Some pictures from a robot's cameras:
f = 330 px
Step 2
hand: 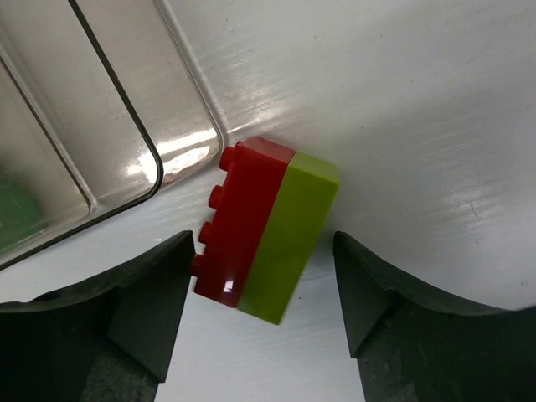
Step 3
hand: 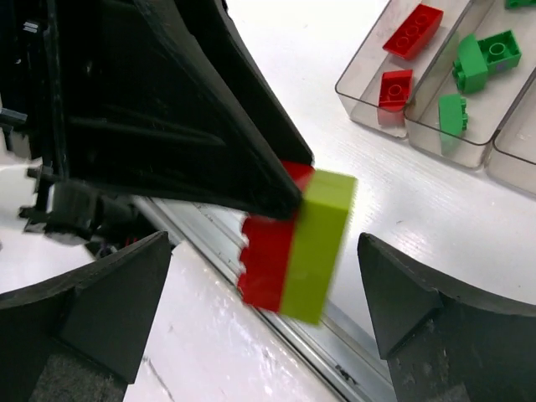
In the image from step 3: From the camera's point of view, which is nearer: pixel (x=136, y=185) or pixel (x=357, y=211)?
pixel (x=136, y=185)
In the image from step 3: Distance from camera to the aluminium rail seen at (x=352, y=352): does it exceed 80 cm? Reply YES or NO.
NO
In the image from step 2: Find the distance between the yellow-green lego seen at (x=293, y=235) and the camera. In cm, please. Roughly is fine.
12 cm
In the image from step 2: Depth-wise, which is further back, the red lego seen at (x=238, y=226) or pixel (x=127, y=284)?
the red lego seen at (x=238, y=226)
